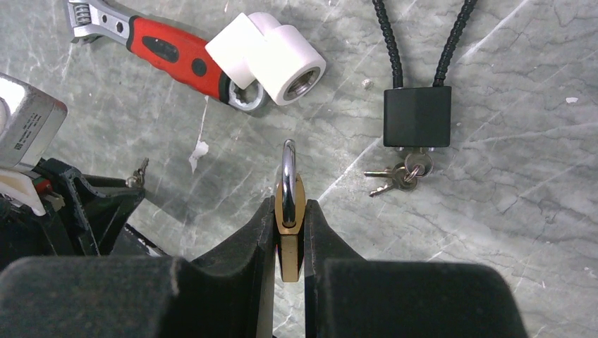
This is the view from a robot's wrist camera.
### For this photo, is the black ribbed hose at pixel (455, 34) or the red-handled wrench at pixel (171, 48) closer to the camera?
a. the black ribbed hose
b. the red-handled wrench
a

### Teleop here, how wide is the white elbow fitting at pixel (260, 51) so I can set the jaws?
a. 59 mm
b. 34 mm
a

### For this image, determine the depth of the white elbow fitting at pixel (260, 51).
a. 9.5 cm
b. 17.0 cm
b

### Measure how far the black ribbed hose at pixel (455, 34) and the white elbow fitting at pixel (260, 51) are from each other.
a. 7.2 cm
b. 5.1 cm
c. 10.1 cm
c

